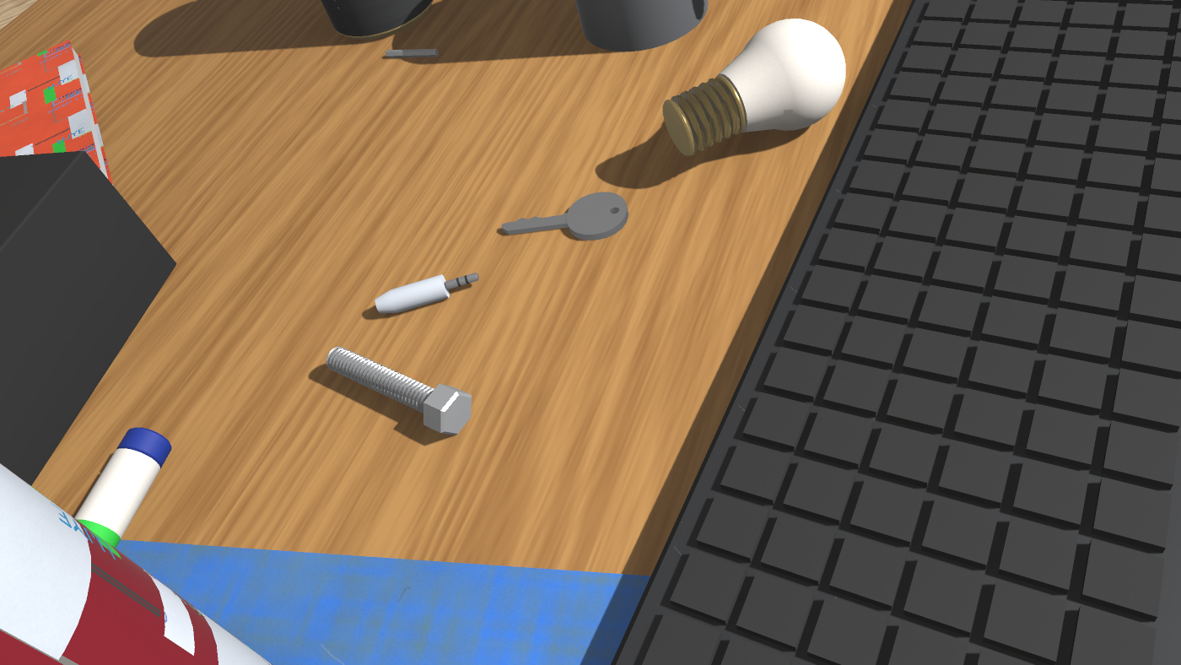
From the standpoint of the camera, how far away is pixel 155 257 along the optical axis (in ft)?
1.329

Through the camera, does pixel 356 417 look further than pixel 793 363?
Yes

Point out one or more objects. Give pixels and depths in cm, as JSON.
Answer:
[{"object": "bolt", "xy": [396, 386], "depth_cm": 32.1}, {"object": "plug", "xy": [420, 293], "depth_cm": 35.6}]

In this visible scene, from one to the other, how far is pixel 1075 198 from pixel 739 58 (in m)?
0.138

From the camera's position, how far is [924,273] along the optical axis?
29.3 centimetres

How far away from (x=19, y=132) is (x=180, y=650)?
0.440 m

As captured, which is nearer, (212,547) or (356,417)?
(212,547)

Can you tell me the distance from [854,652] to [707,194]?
0.667 feet

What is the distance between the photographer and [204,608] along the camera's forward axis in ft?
0.954

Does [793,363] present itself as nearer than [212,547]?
Yes

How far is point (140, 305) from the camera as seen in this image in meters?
0.397

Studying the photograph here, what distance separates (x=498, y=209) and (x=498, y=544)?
0.542ft

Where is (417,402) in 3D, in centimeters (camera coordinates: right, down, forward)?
(-6.2, 2.5, 31.5)

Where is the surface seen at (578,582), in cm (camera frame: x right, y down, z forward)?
(-0.4, 7.6, 26.7)

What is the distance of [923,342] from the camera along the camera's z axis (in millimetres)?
275

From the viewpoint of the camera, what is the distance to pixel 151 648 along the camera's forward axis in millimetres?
197

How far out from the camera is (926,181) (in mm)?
319

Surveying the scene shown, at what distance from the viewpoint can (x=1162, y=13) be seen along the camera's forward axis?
350mm
